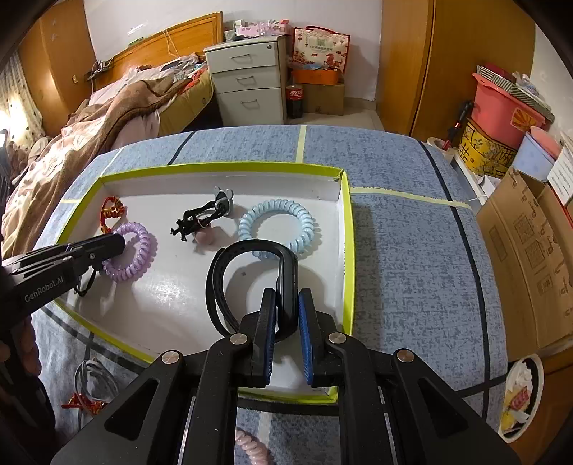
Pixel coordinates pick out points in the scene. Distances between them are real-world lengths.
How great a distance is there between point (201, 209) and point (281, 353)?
121 mm

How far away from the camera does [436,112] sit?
2.089 feet

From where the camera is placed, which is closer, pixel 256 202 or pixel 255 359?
pixel 255 359

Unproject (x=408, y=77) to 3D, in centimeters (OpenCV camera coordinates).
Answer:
(51.3, -66.2, 65.9)

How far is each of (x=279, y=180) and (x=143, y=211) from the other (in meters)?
0.14

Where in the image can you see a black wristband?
(228, 272)

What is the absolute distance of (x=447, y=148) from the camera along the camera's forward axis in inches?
27.29

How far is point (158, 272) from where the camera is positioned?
14.7 centimetres

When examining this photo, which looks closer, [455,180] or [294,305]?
[294,305]

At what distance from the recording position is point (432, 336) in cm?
10.7

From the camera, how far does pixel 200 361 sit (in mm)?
64

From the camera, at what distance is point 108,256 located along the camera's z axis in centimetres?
13.7

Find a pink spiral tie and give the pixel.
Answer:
(252, 450)

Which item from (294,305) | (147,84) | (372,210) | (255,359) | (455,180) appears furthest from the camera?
(147,84)

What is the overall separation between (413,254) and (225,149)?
214 millimetres

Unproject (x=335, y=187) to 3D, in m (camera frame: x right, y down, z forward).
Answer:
(0.038, -0.035, 0.166)

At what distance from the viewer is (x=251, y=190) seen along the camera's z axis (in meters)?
0.18

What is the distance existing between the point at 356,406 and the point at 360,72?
5.588 feet

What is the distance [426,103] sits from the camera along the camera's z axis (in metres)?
0.62

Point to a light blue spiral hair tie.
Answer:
(277,223)
